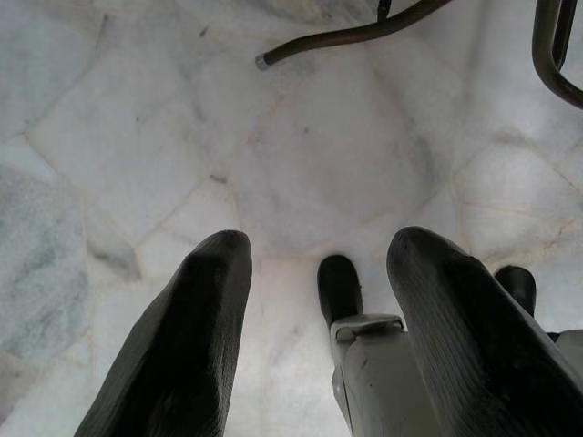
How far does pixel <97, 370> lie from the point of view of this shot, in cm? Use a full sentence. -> The distance from the camera to pixel <97, 370> is 67.7 cm.
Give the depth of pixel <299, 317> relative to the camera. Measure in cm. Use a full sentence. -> Seen from the camera, pixel <299, 317> lies at a depth of 66.0 cm.
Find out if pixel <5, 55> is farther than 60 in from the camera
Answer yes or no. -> no
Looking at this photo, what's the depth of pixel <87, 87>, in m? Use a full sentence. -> Pixel <87, 87> appears at a camera distance of 0.714 m.
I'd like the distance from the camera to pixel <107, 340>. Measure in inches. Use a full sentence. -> Pixel <107, 340> appears at a camera distance of 26.7 in.
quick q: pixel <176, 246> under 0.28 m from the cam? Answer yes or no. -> no
